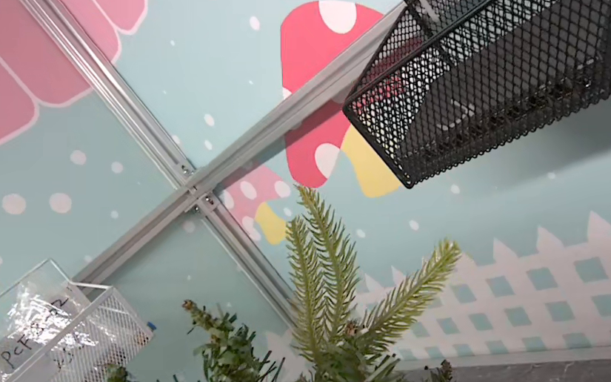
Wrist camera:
How far does point (482, 230) lie from the point of view of this shot?
A) 1.258m B) 0.594m
B)
What's the camera-distance offset of point (298, 142) beyond point (244, 357)?
A) 0.523m B) 0.324m
A)
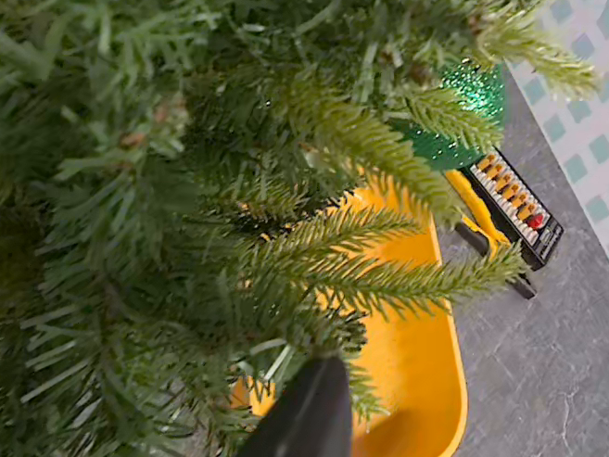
How far does point (491, 161) lie from the point of view of this shot?
A) 0.082m B) 0.167m C) 0.690m D) 0.340m
C)
What's the camera-distance offset of point (8, 366) beyond point (335, 145)?
A) 0.047m B) 0.070m C) 0.104m D) 0.032m
B)
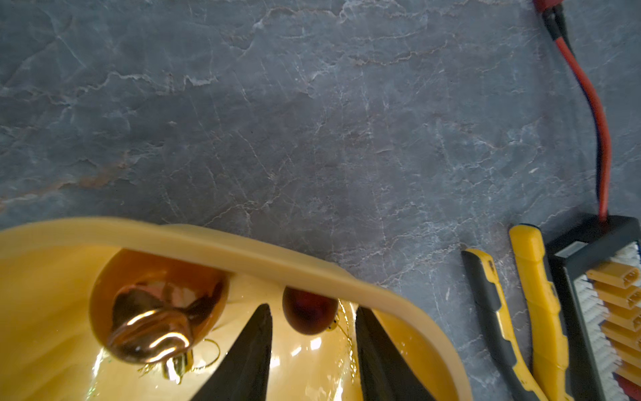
How far does the amber ornament @ (156, 305) lie from the point of view of this shot?
A) 0.035m B) 0.365m C) 0.166m D) 0.076m
D)
What's the camera-distance offset of point (467, 215) beyond point (72, 80)?
A) 0.038m B) 0.023m
A)
